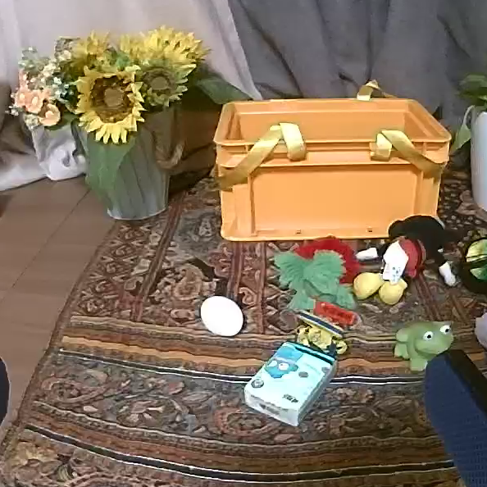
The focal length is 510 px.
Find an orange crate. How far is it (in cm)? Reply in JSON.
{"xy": [360, 165], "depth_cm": 59.9}
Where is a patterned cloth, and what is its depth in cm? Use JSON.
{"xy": [137, 461], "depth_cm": 37.3}
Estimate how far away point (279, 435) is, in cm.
38.8
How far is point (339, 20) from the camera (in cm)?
73.6
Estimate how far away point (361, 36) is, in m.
0.753
